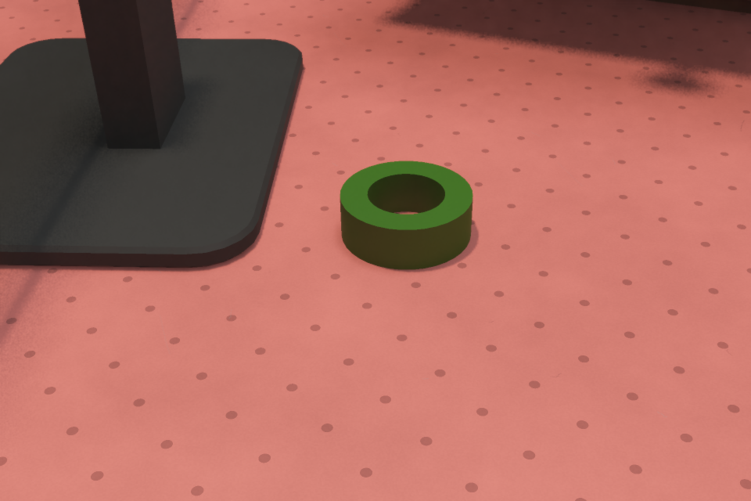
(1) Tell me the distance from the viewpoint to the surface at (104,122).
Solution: about 42.6 cm
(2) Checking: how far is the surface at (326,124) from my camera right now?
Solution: about 47.3 cm
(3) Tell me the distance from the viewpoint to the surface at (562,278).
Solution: about 36.2 cm
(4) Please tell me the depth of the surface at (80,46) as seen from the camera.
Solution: about 53.6 cm
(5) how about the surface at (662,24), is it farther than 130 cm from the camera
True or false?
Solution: false
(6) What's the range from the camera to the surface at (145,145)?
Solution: about 43.2 cm
